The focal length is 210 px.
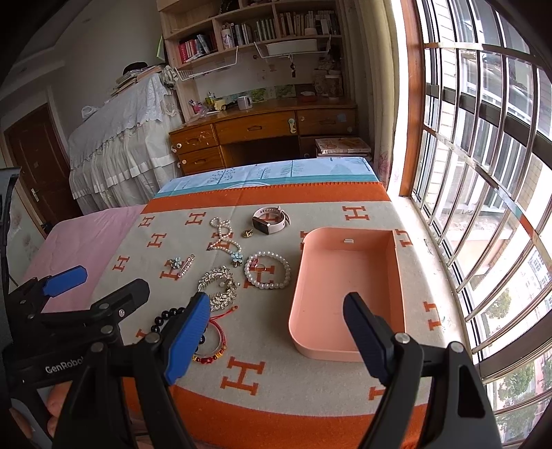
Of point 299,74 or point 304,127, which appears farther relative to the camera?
point 299,74

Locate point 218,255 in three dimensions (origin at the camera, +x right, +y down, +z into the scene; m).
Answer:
(-0.104, 0.032, 0.364)

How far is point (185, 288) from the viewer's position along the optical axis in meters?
0.320

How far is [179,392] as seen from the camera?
19.6 centimetres

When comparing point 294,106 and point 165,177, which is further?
point 165,177

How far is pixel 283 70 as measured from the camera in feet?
4.023

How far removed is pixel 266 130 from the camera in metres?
1.107

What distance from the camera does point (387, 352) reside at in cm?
6.4

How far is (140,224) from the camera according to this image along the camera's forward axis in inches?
19.54

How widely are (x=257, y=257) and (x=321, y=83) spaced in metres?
1.417

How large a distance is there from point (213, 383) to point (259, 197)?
0.387 m

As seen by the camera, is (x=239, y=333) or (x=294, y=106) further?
(x=294, y=106)

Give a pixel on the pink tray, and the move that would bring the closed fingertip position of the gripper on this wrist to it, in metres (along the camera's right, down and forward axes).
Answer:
(310, 276), offset (0.048, 0.019, 0.169)

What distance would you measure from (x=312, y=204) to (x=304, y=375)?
0.320 meters

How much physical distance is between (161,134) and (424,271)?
1611mm

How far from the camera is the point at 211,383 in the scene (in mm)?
206

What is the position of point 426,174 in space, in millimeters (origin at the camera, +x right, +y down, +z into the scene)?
(712, -300, 782)

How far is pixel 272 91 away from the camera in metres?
1.358
